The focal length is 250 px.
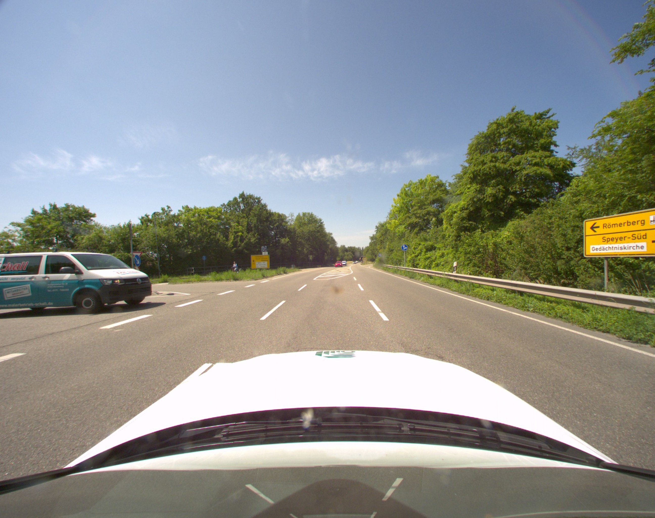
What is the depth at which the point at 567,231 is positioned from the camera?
29.1 ft

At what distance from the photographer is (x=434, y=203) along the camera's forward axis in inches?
1216

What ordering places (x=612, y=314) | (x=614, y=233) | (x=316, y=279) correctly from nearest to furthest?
1. (x=612, y=314)
2. (x=614, y=233)
3. (x=316, y=279)

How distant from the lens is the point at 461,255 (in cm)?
1491

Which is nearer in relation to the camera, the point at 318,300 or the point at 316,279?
the point at 318,300

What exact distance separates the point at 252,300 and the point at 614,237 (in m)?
10.6

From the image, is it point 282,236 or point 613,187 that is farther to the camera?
point 282,236

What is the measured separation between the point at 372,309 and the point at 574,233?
7.06 metres

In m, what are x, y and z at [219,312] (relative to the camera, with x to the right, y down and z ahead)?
(-3.28, 1.58, 7.15)

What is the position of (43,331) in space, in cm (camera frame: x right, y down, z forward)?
(-644, 162, 547)

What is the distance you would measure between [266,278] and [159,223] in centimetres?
2693

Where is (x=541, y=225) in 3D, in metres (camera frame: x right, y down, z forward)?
(7.90, -1.20, 9.24)

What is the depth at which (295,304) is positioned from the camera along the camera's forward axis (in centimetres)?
822

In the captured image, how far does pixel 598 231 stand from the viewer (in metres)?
6.36

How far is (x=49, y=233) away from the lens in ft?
91.9

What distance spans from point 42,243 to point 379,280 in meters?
38.5

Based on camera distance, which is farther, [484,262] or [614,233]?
[484,262]

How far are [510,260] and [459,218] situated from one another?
6.01m

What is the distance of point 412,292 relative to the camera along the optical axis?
10701 millimetres

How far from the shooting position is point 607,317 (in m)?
5.00

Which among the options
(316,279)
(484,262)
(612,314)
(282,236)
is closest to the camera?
(612,314)

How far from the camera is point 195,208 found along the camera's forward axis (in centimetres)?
4138

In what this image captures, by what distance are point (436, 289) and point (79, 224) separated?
4249 cm
